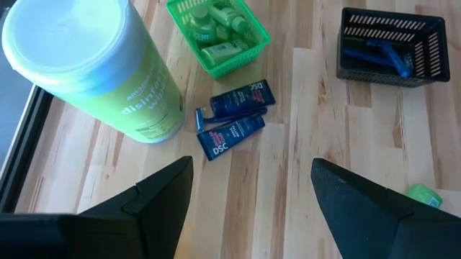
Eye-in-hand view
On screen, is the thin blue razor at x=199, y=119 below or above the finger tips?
In the picture, the thin blue razor at x=199, y=119 is above the finger tips.

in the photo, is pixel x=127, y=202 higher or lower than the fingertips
In the photo, pixel x=127, y=202 appears lower than the fingertips.

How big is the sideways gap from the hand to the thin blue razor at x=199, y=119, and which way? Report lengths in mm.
Best guess: 62mm left.

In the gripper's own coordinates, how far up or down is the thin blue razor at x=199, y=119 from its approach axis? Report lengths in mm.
You'd move 53mm down.

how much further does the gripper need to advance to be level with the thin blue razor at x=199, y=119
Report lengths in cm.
Something like 26.0cm.

